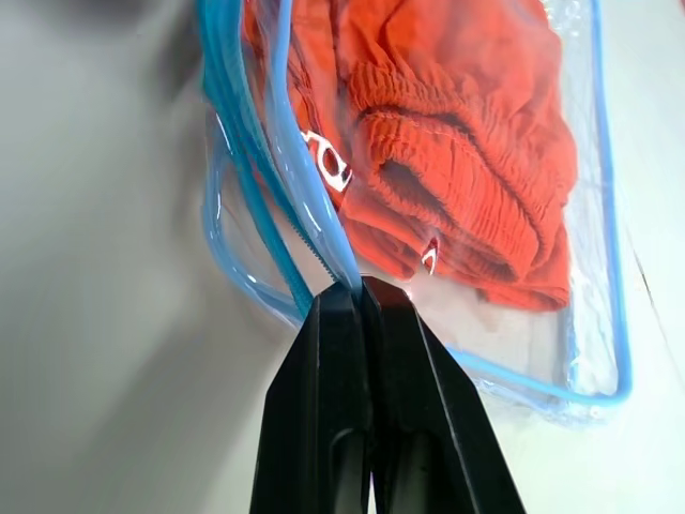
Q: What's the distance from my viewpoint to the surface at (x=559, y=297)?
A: Looks like 198 millimetres.
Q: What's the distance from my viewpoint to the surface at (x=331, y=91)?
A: Looks like 130 millimetres.
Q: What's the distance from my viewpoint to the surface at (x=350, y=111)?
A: Looks like 132 millimetres.
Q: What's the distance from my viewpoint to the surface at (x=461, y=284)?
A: Looks like 162 millimetres.
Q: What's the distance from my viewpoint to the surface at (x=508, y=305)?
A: Looks like 179 millimetres.
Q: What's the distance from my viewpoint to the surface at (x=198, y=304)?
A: Looks like 122 millimetres.
